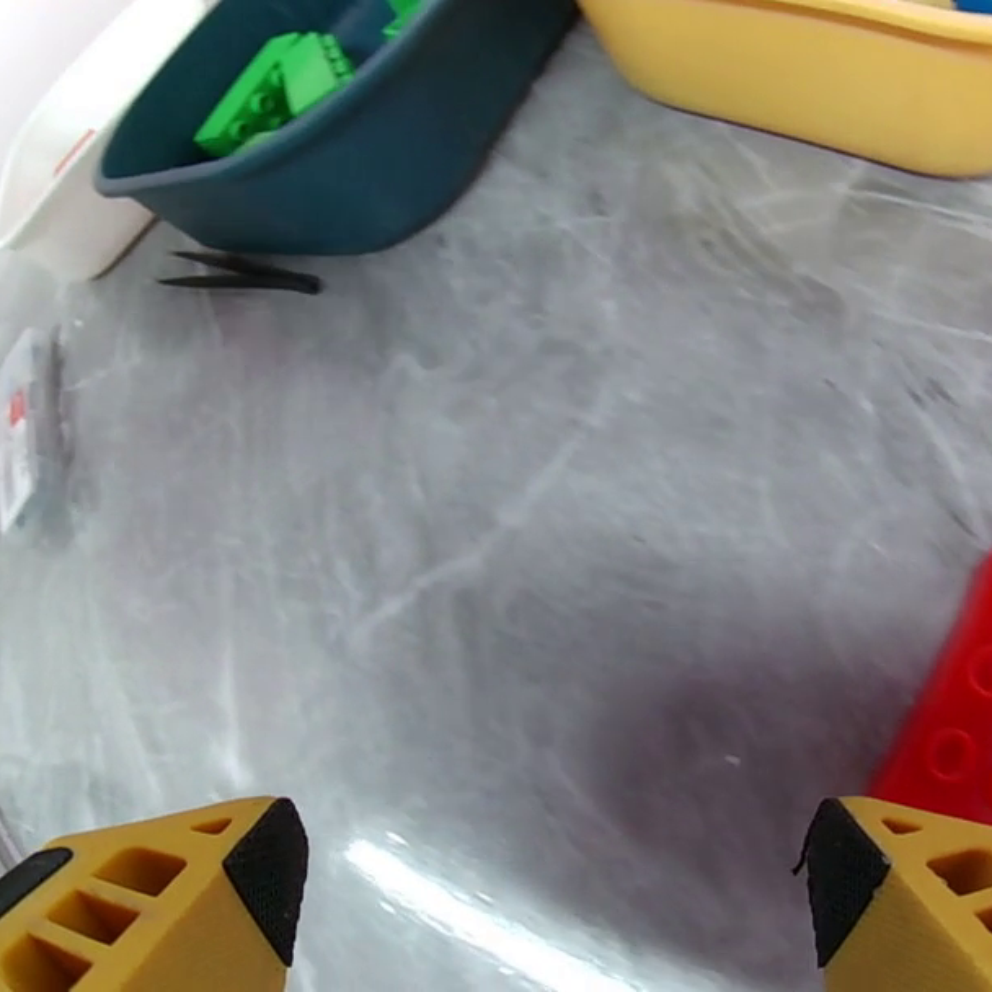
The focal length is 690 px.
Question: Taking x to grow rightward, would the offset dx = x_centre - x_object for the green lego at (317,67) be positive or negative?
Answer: positive

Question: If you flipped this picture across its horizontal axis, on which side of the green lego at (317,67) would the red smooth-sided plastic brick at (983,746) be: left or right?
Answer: right

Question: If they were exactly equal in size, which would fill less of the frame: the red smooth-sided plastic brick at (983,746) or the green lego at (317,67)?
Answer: the green lego

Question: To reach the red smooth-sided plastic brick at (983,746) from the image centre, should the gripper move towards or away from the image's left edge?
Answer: away from

